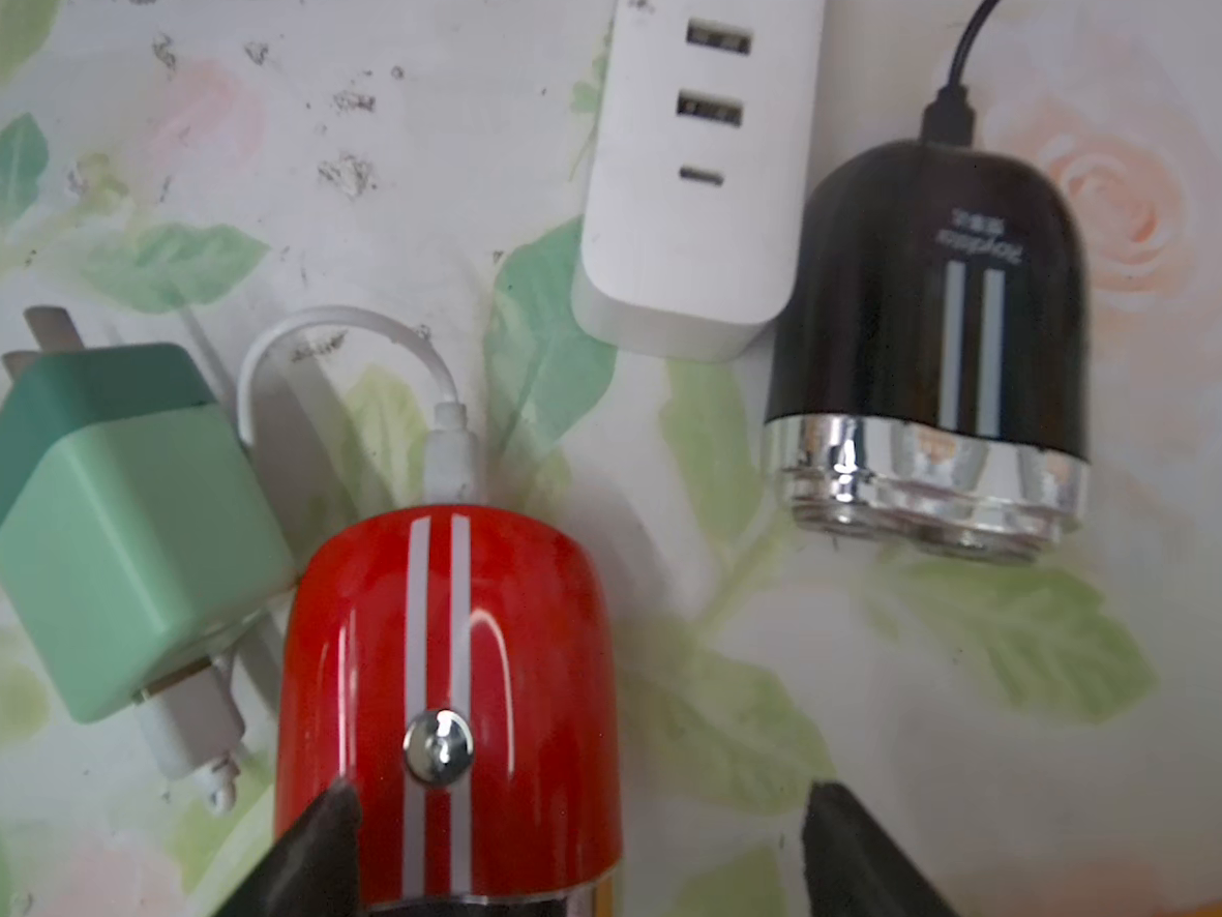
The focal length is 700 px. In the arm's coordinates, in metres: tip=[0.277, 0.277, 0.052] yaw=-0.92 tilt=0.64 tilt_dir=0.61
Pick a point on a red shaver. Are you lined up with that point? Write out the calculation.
Red shaver: at (445, 651)
Going straight down, the gripper lands at: (585, 805)
Gap right in the image ≈ -0.020 m
Gap up in the image ≈ 0.019 m
Image right, in the arm's axes = (cos(yaw), sin(yaw)) = (cos(-0.92), sin(-0.92)) = (0.606, -0.796)
Image up, in the arm's axes = (-sin(yaw), cos(yaw)) = (0.796, 0.606)
Move = gap right * image right + gap up * image up = -0.020 * (0.606, -0.796) + 0.019 * (0.796, 0.606) = (0.003, 0.027) m
Target = tip + move = (0.277, 0.277) + (0.003, 0.027) = (0.280, 0.304) m
Length of the move = sqrt(0.003^2 + 0.027^2) = 0.027 m
Lined up (within 0.02 m)? 0.027 >= 0.02, so no
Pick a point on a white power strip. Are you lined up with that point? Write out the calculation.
White power strip: at (707, 108)
Going straight down, the gripper lands at: (585, 805)
Gap right in the image ≈ 0.023 m
Gap up in the image ≈ 0.111 m
Image right, in the arm's axes = (cos(yaw), sin(yaw)) = (cos(-0.92), sin(-0.92)) = (0.606, -0.796)
Image up, in the arm's axes = (-sin(yaw), cos(yaw)) = (0.796, 0.606)
Move = gap right * image right + gap up * image up = 0.023 * (0.606, -0.796) + 0.111 * (0.796, 0.606) = (0.102, 0.049) m
Target = tip + move = (0.277, 0.277) + (0.102, 0.049) = (0.379, 0.326) m
Length of the move = sqrt(0.102^2 + 0.049^2) = 0.113 m
Lined up (within 0.02 m)? 0.113 >= 0.02, so no
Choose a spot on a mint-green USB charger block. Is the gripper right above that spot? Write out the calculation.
Mint-green USB charger block: at (113, 496)
Going straight down, the gripper lands at: (585, 805)
Gap right in the image ≈ -0.071 m
Gap up in the image ≈ 0.039 m
Image right, in the arm's axes = (cos(yaw), sin(yaw)) = (cos(-0.92), sin(-0.92)) = (0.606, -0.796)
Image up, in the arm's axes = (-sin(yaw), cos(yaw)) = (0.796, 0.606)
Move = gap right * image right + gap up * image up = -0.071 * (0.606, -0.796) + 0.039 * (0.796, 0.606) = (-0.012, 0.080) m
Target = tip + move = (0.277, 0.277) + (-0.012, 0.080) = (0.265, 0.357) m
Length of the move = sqrt((-0.012)^2 + 0.080^2) = 0.081 m
Lined up (within 0.02 m)? 0.081 >= 0.02, so no
